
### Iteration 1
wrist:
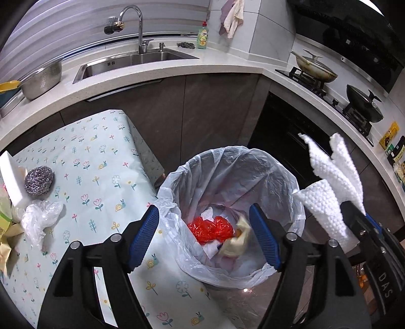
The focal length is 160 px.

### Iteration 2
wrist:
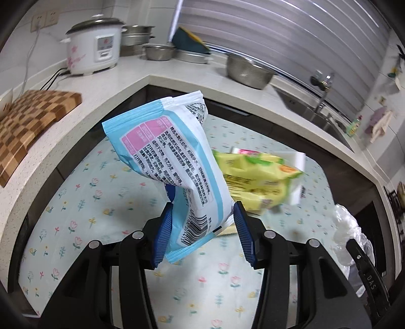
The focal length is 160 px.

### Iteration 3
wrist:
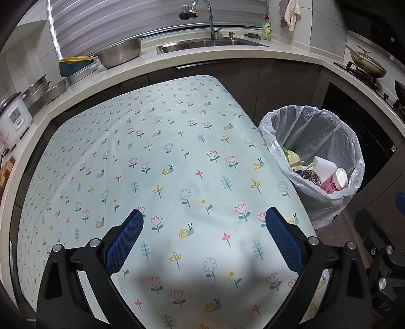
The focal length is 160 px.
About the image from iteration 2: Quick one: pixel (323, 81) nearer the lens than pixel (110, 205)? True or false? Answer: false
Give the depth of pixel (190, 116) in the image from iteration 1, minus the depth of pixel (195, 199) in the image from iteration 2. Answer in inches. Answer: 25.6
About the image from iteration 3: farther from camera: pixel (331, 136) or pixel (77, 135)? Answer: pixel (77, 135)
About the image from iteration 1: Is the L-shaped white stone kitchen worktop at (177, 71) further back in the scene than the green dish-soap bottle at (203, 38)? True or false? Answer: false
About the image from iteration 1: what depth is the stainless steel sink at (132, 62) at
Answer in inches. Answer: 28.8
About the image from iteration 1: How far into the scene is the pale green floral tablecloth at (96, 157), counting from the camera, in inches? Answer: 10.3
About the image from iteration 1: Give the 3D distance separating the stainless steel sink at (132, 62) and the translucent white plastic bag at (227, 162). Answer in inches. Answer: 35.0
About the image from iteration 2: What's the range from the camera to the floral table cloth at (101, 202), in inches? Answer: 8.8
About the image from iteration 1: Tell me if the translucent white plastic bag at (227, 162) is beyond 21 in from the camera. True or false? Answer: false
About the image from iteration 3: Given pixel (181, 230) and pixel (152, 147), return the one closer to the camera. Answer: pixel (181, 230)
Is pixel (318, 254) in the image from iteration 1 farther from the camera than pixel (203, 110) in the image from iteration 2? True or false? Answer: false
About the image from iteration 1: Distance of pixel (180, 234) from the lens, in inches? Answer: 7.5
